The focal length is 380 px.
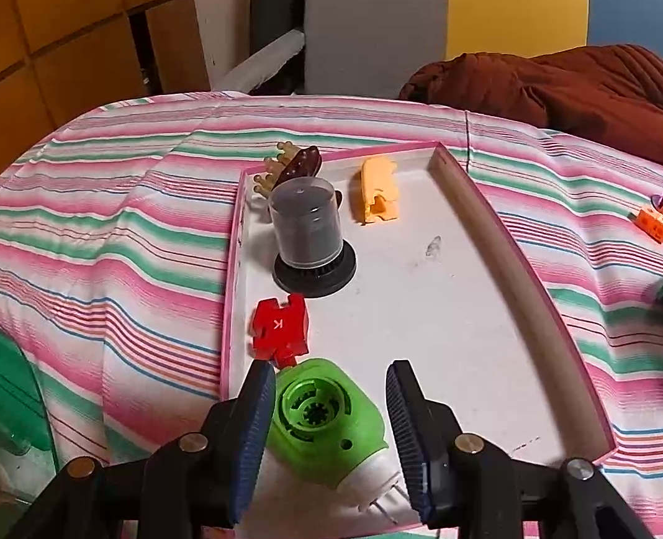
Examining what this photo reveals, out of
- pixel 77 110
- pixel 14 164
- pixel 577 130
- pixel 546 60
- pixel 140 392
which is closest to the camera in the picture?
pixel 140 392

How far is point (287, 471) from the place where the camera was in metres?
0.174

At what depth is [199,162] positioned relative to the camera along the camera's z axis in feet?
1.301

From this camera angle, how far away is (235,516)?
0.199 feet

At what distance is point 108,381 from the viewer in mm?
204

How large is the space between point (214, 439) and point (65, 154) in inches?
23.80

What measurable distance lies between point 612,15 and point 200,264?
1102mm

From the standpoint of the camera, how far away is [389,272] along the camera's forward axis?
0.866 feet

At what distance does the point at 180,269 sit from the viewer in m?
0.289

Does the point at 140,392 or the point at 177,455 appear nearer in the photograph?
the point at 177,455

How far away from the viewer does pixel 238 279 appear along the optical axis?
254 mm

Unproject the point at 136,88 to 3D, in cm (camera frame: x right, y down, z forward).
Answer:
(-58.7, -54.6, 95.2)

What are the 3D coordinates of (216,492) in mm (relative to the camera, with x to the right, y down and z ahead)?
(-22, 44, 63)

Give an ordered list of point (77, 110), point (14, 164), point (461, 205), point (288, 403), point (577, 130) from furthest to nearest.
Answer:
point (77, 110) → point (14, 164) → point (577, 130) → point (461, 205) → point (288, 403)

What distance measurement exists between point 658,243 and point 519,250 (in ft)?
0.684

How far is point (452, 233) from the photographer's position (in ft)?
0.937

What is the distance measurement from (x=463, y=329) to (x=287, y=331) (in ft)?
0.352

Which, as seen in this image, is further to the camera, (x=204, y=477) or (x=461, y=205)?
(x=461, y=205)

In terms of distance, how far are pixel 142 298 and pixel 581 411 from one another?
298 millimetres

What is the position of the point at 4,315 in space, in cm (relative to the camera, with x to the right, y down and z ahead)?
(-29.9, 4.3, 25.3)

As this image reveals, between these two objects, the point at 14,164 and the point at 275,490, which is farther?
the point at 14,164

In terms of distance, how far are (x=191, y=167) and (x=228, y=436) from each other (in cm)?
37.1

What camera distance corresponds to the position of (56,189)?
15.94 inches
